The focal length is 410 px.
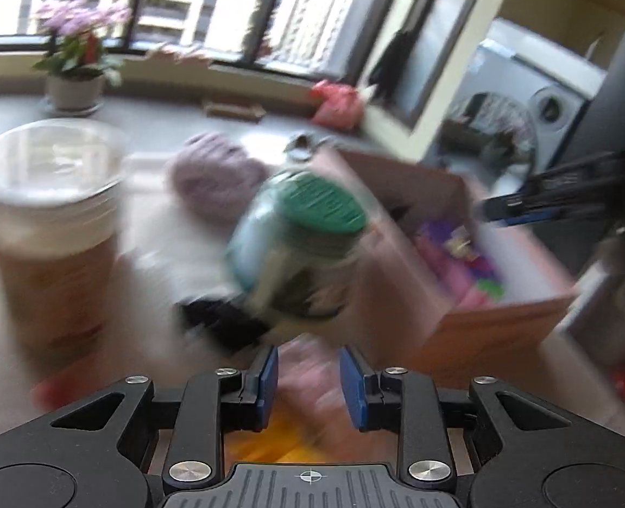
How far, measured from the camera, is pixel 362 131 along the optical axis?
2.405 m

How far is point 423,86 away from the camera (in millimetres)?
1989

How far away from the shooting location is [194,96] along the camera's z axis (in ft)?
6.584

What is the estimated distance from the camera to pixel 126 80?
1785 millimetres

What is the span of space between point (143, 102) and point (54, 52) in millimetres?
544

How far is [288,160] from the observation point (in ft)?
5.847

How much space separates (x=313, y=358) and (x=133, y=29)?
2.134 metres

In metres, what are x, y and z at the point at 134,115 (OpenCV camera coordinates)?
(-0.810, -0.630, 1.651)

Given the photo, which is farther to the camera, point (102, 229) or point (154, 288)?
point (154, 288)

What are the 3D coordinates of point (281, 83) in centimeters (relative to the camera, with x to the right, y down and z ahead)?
(-17.7, -98.0, 218.4)

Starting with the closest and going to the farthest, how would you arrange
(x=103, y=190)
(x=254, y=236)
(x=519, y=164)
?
(x=103, y=190), (x=254, y=236), (x=519, y=164)

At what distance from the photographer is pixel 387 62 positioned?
212.7 cm

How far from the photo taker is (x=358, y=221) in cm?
23.6

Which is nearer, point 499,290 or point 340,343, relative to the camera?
point 340,343

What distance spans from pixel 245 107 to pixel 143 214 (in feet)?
6.324

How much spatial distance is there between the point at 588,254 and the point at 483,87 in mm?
859

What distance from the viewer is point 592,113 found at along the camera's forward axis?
1178 millimetres

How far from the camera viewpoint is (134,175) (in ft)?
1.111

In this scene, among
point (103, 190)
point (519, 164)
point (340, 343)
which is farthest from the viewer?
point (519, 164)

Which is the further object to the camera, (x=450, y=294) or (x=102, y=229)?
(x=450, y=294)

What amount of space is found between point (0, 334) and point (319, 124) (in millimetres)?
2303

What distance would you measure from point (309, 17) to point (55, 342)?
2.408 metres

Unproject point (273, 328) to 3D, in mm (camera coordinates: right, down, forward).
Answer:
(-24, 46, 246)
